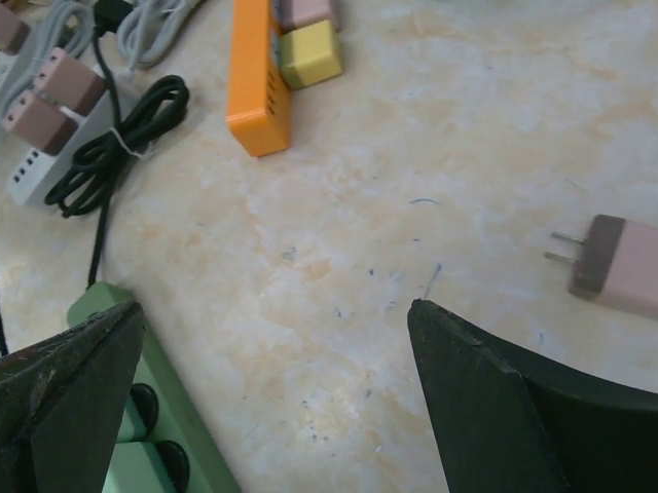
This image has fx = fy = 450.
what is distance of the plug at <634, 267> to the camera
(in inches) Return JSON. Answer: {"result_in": 8.3}
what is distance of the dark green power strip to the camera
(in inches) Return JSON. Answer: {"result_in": 11.0}
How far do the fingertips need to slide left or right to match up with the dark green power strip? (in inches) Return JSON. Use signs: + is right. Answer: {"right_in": -2.6}
